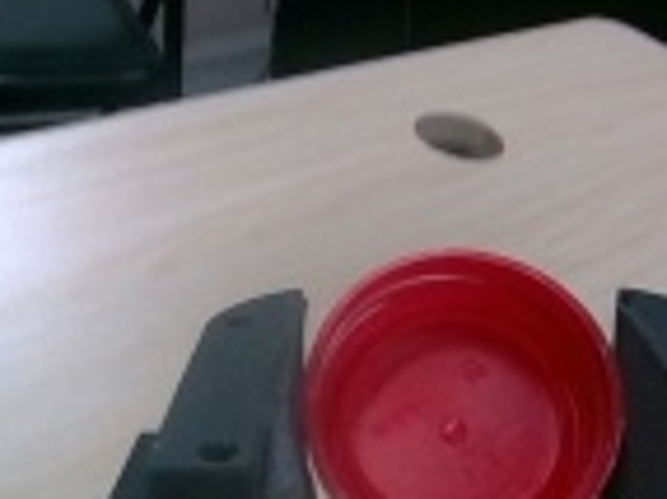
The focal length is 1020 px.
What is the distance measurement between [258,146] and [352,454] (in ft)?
1.334

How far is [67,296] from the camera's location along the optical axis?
383mm

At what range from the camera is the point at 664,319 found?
0.314 feet

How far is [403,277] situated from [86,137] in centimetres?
39.8

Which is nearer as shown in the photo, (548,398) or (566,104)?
(548,398)

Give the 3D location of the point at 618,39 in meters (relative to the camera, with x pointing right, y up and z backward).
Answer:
(0.197, 0.144, -0.704)

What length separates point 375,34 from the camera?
1.887m

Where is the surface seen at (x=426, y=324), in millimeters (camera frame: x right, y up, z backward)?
(10, -8, -105)

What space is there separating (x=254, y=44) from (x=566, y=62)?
156.7 centimetres

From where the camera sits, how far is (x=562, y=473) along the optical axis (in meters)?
0.095

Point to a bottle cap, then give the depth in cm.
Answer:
(454,408), 10.1 cm

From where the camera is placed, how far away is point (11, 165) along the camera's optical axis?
0.448 meters

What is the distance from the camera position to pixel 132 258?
40.9 cm

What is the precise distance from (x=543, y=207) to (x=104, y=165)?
0.687 ft

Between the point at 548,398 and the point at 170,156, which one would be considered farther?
the point at 170,156

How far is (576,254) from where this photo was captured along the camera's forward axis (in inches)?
18.46

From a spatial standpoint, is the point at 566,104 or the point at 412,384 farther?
the point at 566,104

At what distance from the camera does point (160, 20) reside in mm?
1217
